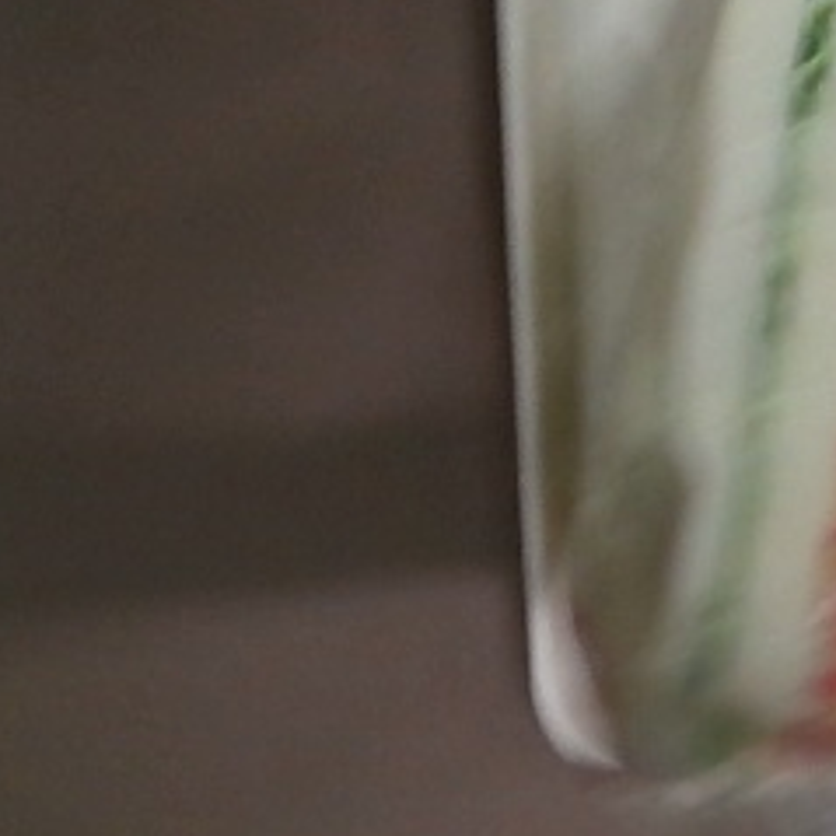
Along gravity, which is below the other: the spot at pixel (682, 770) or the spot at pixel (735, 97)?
spot at pixel (735, 97)
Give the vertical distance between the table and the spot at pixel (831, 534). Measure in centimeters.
8.1
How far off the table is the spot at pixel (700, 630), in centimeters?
8.4
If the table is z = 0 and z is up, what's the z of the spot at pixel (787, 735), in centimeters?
9.1
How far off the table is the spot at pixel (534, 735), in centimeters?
0.0
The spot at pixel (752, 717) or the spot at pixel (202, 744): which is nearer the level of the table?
spot at pixel (202, 744)
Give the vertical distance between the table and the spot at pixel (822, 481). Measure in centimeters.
7.8
